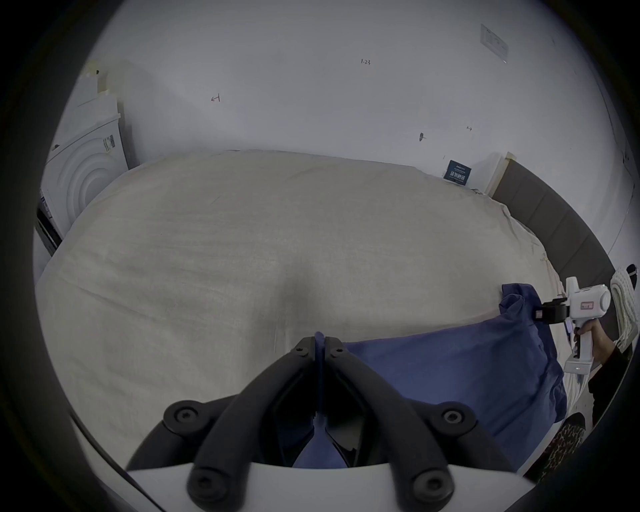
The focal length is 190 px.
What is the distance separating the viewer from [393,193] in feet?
1.757

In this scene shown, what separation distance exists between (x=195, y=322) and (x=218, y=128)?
91.1 cm

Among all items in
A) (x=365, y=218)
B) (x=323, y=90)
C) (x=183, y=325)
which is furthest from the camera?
(x=323, y=90)

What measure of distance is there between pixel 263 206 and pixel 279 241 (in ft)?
0.407

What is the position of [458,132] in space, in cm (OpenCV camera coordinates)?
(71.6, -64.4, 66.5)

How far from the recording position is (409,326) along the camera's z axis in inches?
9.41

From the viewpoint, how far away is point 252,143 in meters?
0.760

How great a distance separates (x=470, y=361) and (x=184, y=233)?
540mm

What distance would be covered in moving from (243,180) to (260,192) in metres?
0.096

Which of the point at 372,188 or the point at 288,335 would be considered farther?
the point at 372,188

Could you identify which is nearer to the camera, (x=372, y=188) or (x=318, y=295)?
(x=318, y=295)

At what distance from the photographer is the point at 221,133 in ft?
2.305

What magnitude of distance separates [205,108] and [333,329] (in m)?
1.037

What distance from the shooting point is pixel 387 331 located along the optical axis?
0.760 feet

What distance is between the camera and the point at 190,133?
0.673 m

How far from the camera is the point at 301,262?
295 mm

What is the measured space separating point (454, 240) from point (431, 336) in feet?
1.005

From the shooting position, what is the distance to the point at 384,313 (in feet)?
0.819

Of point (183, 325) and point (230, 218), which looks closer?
point (183, 325)

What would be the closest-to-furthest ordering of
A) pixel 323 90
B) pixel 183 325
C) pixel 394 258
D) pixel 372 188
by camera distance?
pixel 183 325, pixel 394 258, pixel 372 188, pixel 323 90

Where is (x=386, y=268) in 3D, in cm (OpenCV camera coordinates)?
(11.2, 2.0, 30.9)

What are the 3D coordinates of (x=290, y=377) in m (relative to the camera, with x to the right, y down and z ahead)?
(-0.013, 0.051, 0.069)

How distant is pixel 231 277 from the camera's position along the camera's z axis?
0.847 feet
